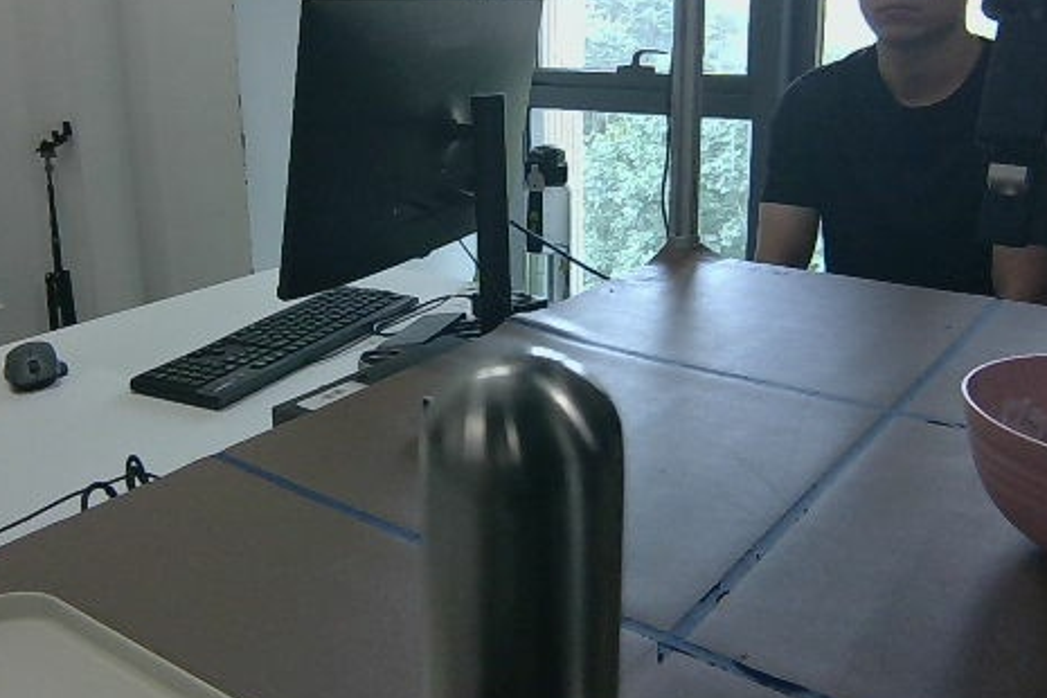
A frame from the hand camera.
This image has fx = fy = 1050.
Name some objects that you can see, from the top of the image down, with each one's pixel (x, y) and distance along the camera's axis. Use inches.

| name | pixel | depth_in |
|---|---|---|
| black keyboard | [260, 354] | 51.7 |
| black computer mouse | [34, 365] | 50.7 |

